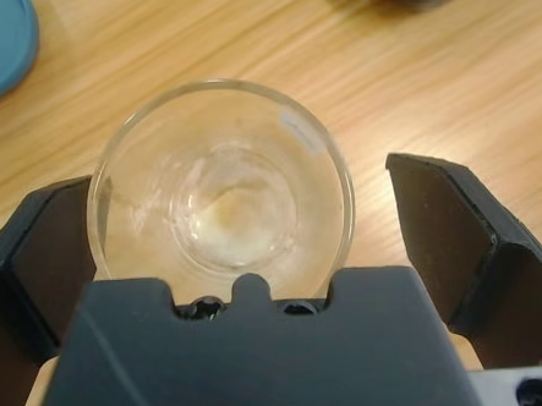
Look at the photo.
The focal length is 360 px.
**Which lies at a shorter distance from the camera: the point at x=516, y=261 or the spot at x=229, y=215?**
The closer one is the point at x=516, y=261.

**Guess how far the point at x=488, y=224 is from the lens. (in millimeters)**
Roughly 81 mm from the viewpoint.

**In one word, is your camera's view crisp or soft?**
Soft

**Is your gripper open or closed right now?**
My gripper is open, with its fingers spread wide apart.

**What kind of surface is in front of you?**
A light wood-grain surface

